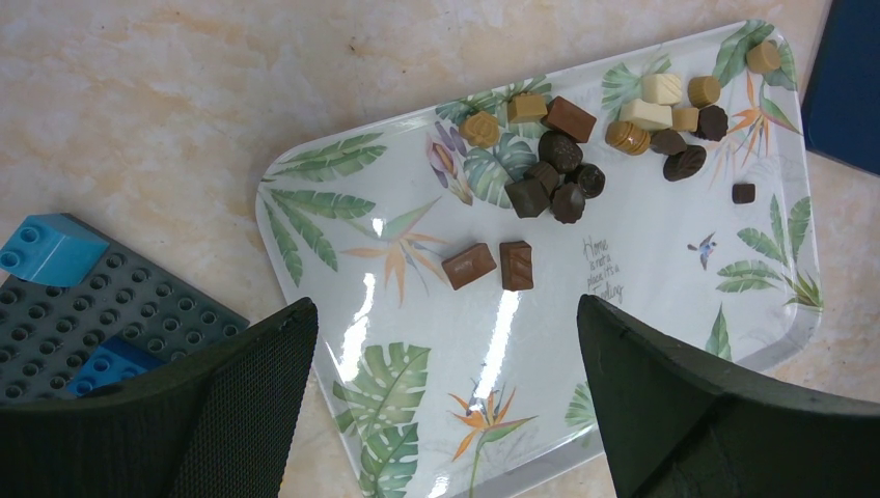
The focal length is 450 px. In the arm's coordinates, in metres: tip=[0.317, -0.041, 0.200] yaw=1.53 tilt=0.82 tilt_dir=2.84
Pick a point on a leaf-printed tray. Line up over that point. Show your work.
Leaf-printed tray: pixel (664, 301)
Where the gripper would land: (380, 256)
Offset right in the image ≈ 0.244 m
Offset up in the image ≈ -0.044 m
Image right, in the arm's axes = (cos(yaw), sin(yaw)) = (cos(1.53), sin(1.53)) = (0.041, 0.999)
Image up, in the arm's axes = (-sin(yaw), cos(yaw)) = (-0.999, 0.041)
Move = offset right × image right + offset up × image up = 0.244 × (0.041, 0.999) + (-0.044) × (-0.999, 0.041) = (0.054, 0.242) m
New position = tip + move = (0.317, -0.041) + (0.054, 0.242) = (0.371, 0.201) m
Distance to move = √(0.054² + 0.242²) = 0.248 m
Lined up before the move (within 0.02 m)? 0.248 ≥ 0.02, so no
